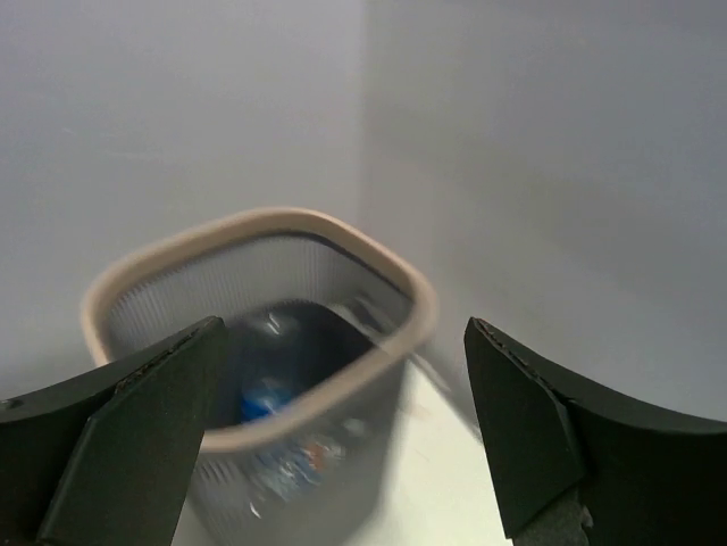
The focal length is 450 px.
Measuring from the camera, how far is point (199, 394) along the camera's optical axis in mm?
128

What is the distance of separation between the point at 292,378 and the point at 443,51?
0.444 metres

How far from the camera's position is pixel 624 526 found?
0.065m

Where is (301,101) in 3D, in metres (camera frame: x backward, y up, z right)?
(-0.676, 0.271, -0.095)

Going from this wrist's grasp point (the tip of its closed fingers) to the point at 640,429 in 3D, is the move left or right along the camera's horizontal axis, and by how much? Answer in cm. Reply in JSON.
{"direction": "right", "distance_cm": 4.5}

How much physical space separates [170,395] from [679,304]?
0.388 meters

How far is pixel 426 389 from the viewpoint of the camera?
0.689 meters

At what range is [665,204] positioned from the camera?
0.345 m

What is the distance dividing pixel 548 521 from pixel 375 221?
0.720 metres

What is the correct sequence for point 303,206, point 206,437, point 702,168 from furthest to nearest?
point 303,206, point 702,168, point 206,437

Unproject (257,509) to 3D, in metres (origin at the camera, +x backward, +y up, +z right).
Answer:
(-0.341, -0.177, -0.082)

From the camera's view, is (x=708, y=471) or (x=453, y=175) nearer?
(x=708, y=471)

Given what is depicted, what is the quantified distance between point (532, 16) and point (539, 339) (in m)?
0.330

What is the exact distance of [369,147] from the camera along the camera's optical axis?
0.740m

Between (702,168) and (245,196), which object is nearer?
(702,168)

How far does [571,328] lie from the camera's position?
1.502ft

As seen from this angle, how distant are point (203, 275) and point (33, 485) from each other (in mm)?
426

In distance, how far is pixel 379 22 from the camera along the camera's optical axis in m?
0.624

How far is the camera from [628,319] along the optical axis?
39.8cm

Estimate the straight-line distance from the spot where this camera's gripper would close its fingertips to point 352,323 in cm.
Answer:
35.8

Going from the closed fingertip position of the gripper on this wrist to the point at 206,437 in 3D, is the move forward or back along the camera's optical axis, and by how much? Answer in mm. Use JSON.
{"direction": "forward", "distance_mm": 129}

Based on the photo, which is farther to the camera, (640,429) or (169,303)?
(169,303)

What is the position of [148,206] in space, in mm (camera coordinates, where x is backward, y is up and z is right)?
(-645, 107, -314)

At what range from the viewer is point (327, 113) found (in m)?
0.705

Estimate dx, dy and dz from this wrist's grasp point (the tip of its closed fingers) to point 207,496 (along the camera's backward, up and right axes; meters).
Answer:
(-0.178, -0.144, -0.110)

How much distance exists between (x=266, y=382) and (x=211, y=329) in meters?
0.445

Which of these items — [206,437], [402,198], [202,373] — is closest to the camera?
[202,373]
